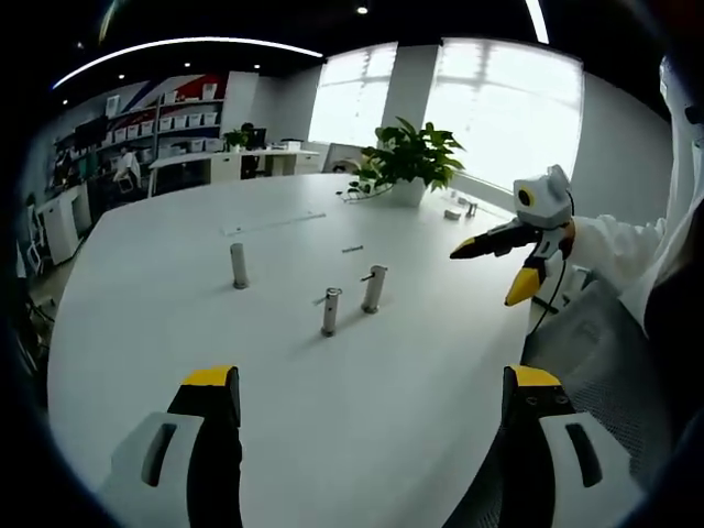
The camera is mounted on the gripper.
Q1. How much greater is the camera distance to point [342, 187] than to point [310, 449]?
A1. around 868 mm

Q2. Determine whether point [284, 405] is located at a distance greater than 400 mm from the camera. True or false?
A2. false

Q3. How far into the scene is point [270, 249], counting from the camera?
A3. around 423 mm

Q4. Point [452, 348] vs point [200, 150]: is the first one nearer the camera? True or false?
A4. true

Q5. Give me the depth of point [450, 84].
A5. around 1947 mm

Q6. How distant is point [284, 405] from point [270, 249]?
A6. around 314 mm

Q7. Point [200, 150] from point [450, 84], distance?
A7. around 4546 mm

